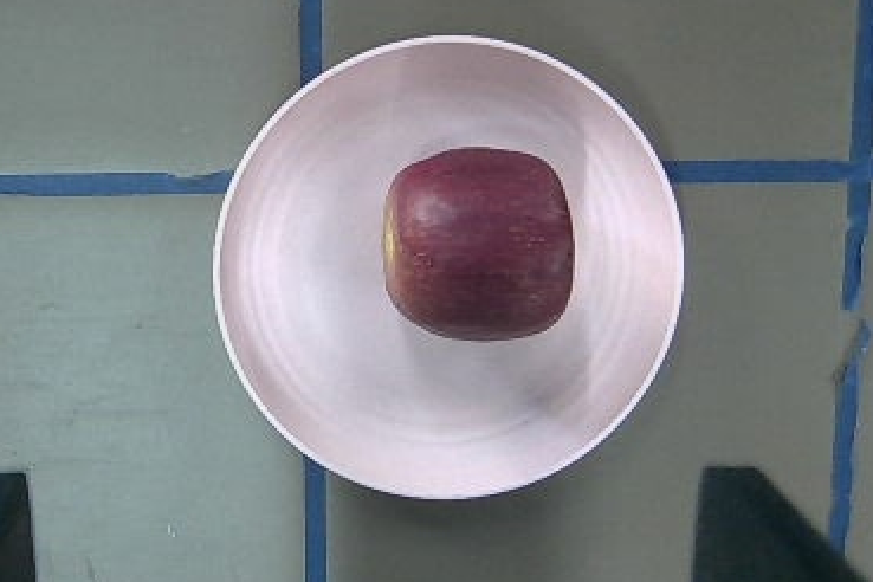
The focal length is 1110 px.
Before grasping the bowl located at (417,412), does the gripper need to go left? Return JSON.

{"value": false}

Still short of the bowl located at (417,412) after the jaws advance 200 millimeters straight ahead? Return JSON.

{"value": true}

